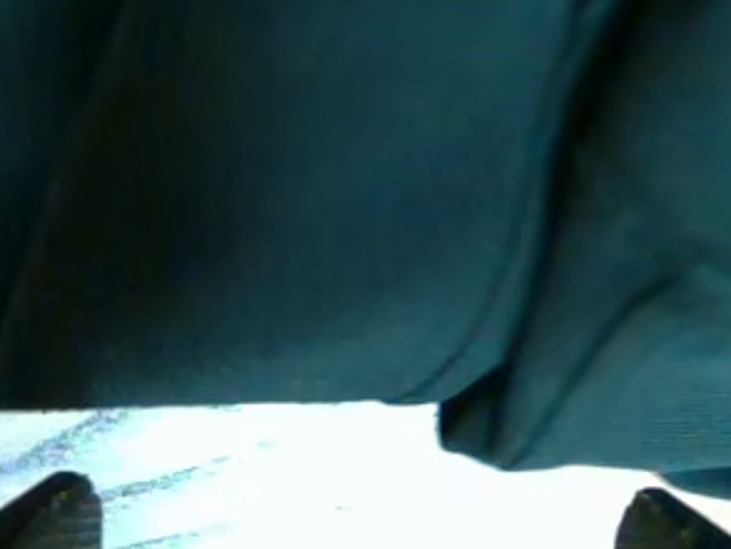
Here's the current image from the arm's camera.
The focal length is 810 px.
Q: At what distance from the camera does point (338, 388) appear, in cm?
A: 11 cm
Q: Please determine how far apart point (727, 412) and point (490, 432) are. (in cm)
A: 3 cm
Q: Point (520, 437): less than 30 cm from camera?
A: Yes
